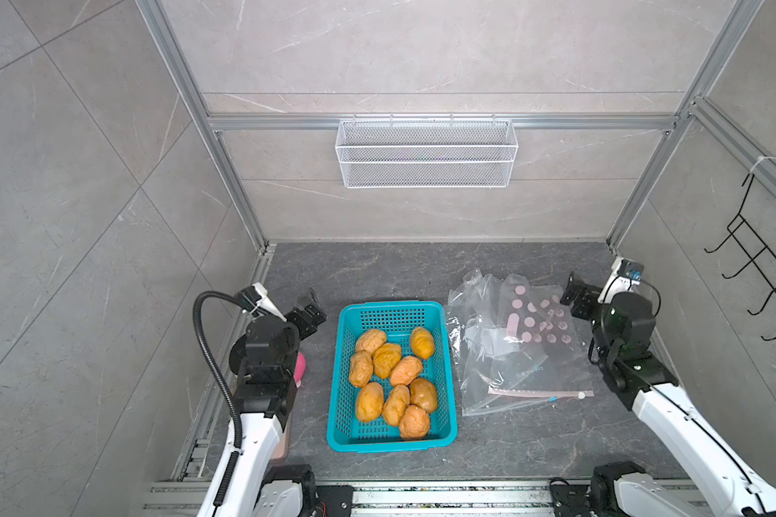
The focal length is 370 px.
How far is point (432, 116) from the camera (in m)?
0.917
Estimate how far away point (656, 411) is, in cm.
52.1
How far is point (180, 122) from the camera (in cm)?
86.8
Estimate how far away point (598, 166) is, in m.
1.060
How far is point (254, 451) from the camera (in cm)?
49.0
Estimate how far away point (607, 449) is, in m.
0.826
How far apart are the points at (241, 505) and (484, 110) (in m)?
0.920
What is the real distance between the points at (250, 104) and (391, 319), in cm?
64.2
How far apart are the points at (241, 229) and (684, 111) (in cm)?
126.9
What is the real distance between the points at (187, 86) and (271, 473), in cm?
85.3
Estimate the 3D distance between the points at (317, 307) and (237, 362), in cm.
32.0
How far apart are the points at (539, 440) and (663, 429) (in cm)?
36.7
